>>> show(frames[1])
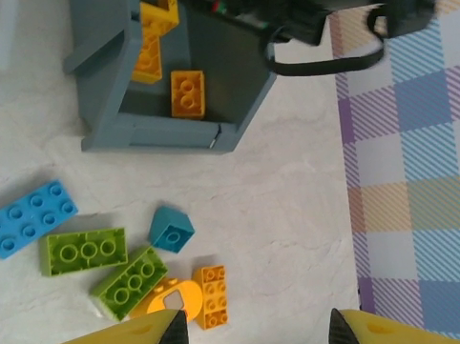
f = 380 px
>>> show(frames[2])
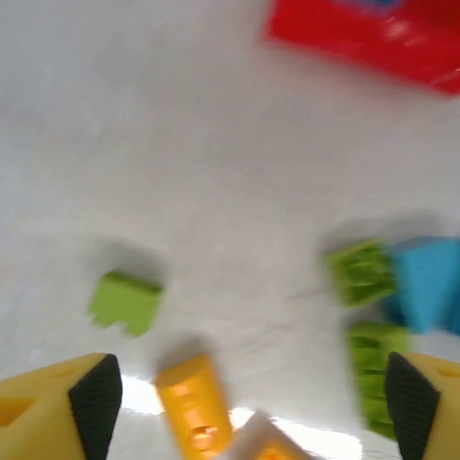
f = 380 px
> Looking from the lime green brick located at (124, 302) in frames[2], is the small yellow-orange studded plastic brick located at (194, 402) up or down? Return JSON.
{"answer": "down"}
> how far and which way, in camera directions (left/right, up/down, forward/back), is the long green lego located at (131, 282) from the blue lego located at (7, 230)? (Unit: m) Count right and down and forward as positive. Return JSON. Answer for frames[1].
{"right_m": 0.065, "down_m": 0.055, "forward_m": 0.070}
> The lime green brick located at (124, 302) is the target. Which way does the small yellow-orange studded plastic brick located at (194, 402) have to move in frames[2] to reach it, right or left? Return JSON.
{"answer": "left"}
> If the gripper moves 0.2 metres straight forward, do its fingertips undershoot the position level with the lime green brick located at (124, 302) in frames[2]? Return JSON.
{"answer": false}
